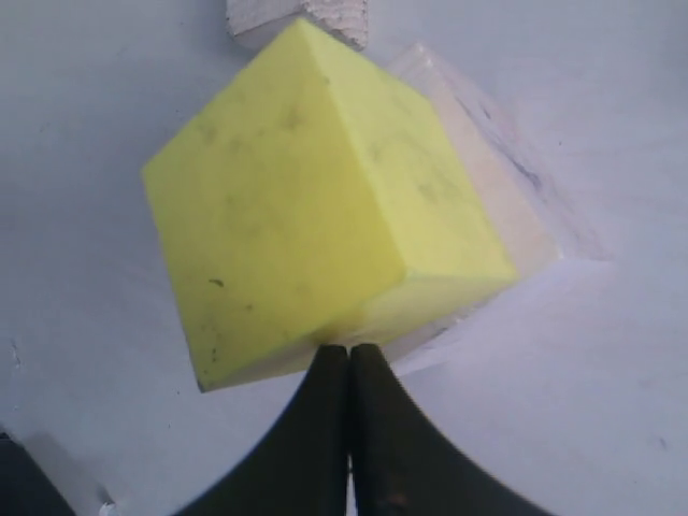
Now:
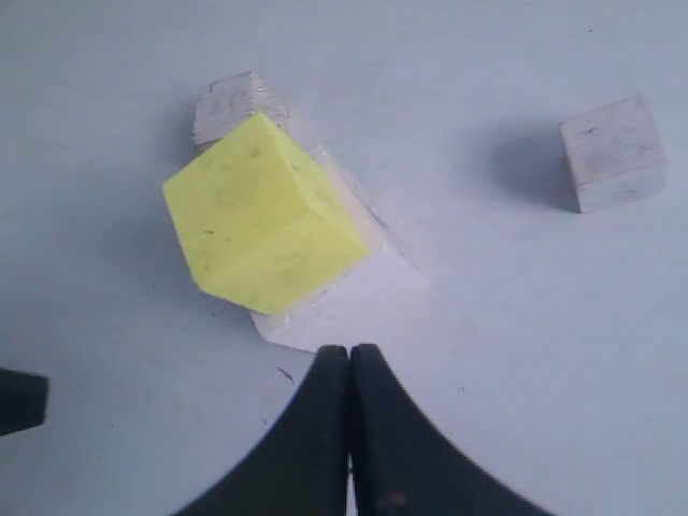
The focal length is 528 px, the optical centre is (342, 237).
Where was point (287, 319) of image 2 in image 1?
hidden
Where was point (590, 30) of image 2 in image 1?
out of view
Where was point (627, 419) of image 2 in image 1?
out of view
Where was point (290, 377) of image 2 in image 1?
hidden
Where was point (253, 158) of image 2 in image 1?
[289, 132]
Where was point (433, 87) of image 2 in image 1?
out of view
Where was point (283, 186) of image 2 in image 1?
[351, 205]
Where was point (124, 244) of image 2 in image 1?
hidden
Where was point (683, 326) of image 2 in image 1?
out of view
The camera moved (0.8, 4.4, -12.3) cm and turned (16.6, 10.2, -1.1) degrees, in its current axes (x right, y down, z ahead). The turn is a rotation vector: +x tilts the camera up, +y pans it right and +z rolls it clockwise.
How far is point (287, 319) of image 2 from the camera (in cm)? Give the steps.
In image 1: hidden, so can't triangulate
Estimated depth ≈ 26.6 cm
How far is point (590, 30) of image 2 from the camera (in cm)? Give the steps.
In image 1: out of view, so can't triangulate
Estimated depth ≈ 33.1 cm
